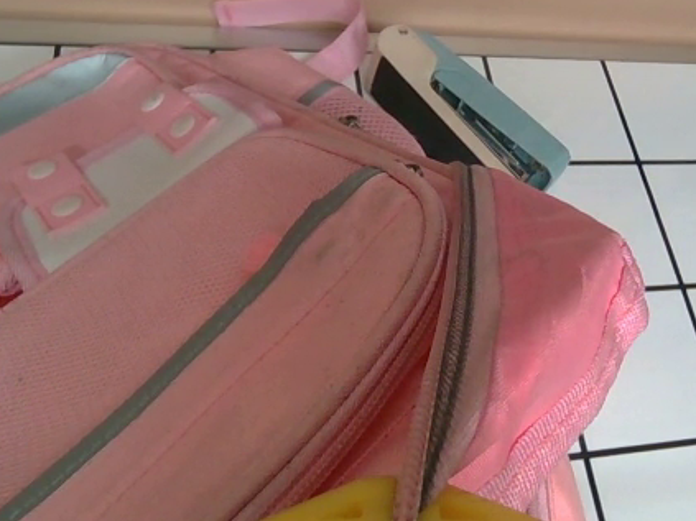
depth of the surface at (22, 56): 0.44 metres
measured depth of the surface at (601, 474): 0.36 metres
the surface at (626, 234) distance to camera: 0.43 metres
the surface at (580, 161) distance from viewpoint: 0.46 metres
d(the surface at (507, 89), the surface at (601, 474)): 0.28 metres
